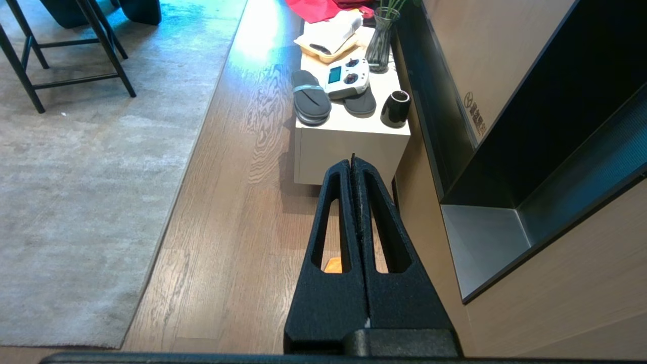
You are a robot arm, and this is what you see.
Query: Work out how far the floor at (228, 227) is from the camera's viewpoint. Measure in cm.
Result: 125.7cm
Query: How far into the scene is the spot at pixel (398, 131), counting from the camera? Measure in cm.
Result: 108.7cm
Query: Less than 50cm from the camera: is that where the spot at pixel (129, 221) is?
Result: no
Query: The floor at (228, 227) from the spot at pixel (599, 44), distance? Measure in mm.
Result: 1190mm
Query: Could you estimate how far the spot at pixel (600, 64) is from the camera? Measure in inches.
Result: 24.8in
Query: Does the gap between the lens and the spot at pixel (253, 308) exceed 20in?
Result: yes
